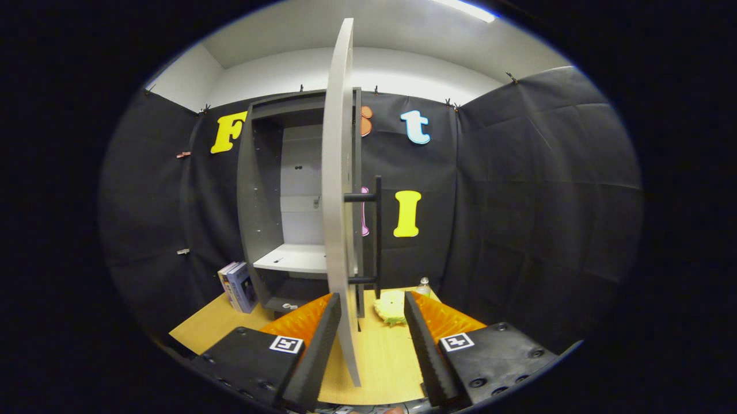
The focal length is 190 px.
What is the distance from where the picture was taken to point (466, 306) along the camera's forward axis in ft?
2.916

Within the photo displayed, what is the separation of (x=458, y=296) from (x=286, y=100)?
136.0cm

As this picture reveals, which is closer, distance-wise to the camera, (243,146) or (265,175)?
(243,146)

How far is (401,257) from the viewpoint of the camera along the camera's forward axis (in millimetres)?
1014

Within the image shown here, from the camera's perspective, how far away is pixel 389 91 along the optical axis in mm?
933

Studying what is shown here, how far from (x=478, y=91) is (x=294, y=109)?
1.516m

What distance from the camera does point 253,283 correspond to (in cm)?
49.2

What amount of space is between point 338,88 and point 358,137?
29.8 centimetres

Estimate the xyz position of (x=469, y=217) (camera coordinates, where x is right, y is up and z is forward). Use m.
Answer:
(0.524, -0.016, 0.936)

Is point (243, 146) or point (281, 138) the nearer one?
point (243, 146)

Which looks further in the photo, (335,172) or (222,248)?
(222,248)

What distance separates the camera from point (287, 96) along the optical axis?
0.406 meters

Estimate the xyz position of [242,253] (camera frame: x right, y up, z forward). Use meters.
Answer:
(-0.717, -0.247, 0.832)

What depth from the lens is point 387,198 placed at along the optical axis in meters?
0.954

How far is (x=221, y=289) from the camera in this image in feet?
2.500

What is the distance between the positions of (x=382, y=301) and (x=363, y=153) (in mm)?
786

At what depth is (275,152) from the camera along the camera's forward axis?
655 mm

